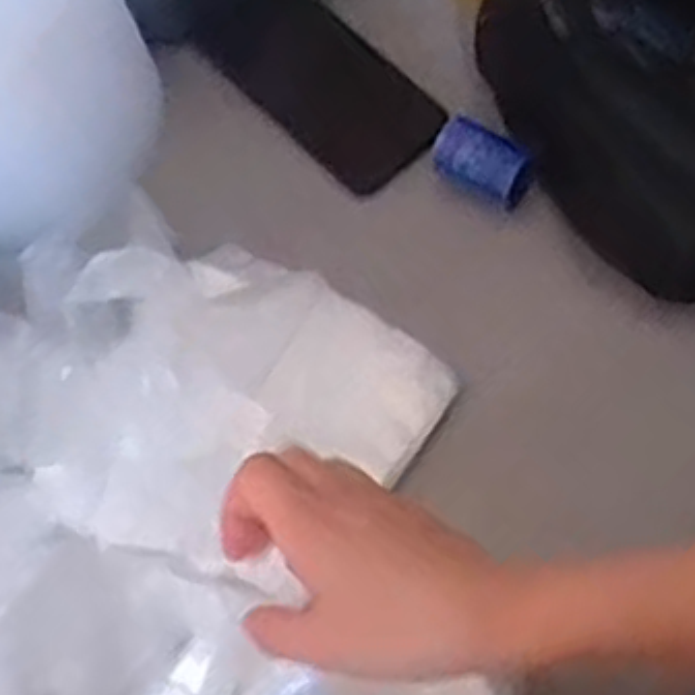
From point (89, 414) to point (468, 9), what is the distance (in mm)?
332

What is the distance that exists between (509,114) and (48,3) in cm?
25.9

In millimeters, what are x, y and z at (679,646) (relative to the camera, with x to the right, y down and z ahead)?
(118, 106, 421)

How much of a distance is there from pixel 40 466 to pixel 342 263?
0.205 metres

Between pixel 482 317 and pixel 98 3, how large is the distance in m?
0.267

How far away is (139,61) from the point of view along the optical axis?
0.721 metres

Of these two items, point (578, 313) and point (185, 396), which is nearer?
point (185, 396)

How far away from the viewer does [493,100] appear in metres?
0.708

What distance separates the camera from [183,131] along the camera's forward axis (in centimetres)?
74.8

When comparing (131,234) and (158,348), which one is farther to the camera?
(131,234)

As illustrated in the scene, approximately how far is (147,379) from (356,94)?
9.72 inches

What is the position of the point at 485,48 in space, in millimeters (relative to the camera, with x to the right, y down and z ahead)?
(82, -177, 713)

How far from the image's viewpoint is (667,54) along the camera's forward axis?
0.671 meters

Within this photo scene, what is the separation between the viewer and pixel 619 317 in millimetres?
652

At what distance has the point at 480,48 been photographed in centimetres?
71.4

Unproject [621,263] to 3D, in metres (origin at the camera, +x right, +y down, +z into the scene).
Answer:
(0.151, -0.046, 0.656)

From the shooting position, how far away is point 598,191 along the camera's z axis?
2.203ft

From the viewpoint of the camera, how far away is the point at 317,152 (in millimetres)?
727

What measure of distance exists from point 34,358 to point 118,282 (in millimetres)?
73

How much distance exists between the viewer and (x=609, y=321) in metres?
0.652
